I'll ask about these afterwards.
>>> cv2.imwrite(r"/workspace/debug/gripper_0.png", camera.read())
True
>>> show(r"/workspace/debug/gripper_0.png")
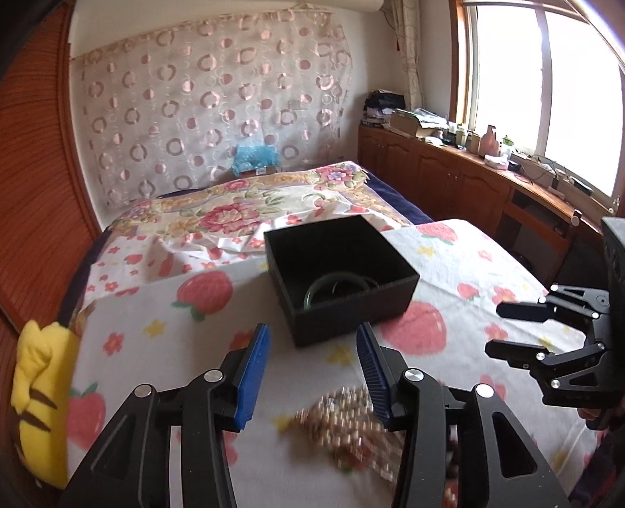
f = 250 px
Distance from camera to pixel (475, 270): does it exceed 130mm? yes
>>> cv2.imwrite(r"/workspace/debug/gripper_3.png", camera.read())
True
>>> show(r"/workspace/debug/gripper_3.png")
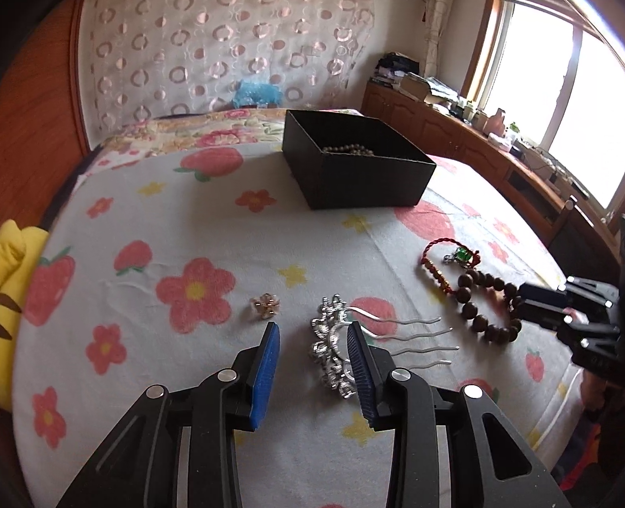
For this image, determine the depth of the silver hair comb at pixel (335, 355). 125mm
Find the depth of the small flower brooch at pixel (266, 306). 141mm
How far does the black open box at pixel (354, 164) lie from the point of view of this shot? 189mm
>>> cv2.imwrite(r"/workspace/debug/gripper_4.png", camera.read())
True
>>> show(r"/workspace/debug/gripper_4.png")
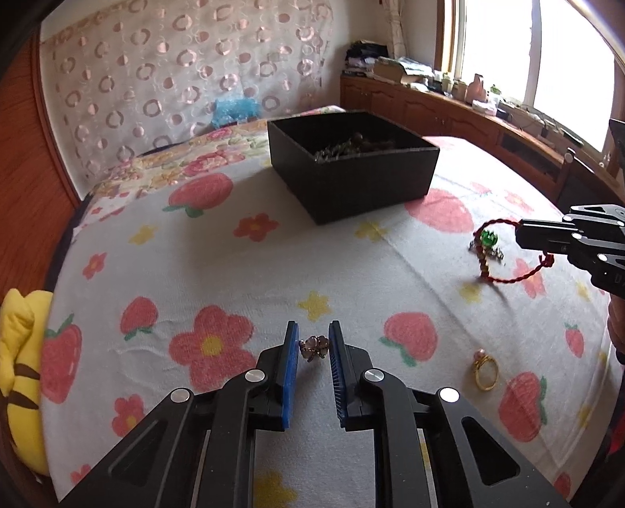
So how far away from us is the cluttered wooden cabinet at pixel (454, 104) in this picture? 1051mm
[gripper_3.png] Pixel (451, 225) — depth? 246mm
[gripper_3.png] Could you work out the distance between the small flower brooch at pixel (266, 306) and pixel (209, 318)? 36mm
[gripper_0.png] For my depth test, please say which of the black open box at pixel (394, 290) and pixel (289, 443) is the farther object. the black open box at pixel (394, 290)
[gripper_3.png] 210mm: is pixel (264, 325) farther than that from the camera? no
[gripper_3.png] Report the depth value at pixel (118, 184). 211mm
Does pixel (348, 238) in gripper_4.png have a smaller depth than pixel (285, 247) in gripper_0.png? yes
